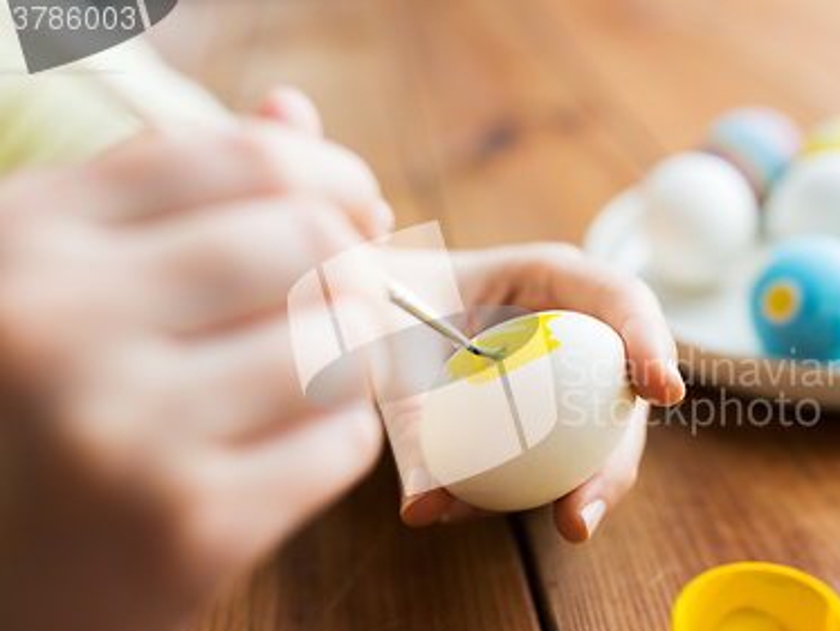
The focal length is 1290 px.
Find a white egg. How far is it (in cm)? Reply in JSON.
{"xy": [528, 412], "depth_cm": 29.5}
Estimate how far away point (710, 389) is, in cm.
39.7
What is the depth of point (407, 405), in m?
0.336
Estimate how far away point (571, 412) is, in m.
0.298
